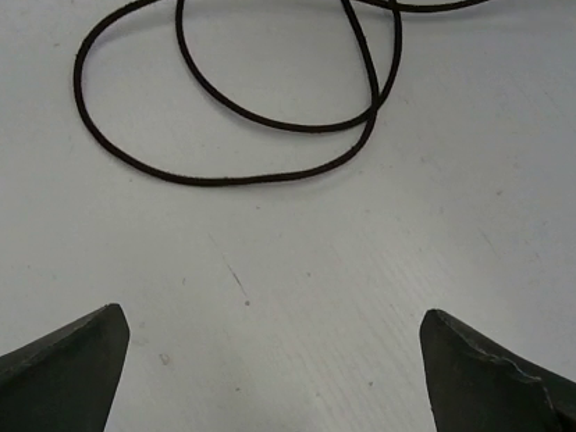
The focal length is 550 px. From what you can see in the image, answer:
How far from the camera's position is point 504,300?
11.32 inches

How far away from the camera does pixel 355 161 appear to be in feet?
1.016

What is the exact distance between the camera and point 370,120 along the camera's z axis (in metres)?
0.318

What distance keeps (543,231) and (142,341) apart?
0.742 ft

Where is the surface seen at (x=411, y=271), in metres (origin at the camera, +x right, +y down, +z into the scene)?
(0.065, 0.030, 0.287)

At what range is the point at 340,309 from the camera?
27.5 centimetres

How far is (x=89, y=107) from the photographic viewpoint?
0.303 meters

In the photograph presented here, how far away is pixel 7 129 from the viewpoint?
292 millimetres

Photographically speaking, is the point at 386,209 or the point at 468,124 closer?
the point at 386,209

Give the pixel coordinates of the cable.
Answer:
(253, 72)

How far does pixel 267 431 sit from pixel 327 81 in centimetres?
20.0

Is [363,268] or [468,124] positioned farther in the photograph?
[468,124]

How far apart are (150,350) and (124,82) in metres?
0.151

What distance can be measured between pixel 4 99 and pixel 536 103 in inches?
12.18

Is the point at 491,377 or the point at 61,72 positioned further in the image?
the point at 61,72

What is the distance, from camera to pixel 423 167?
12.35 inches

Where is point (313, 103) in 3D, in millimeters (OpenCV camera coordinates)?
(15, -65, 321)

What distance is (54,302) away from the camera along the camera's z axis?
10.20 inches
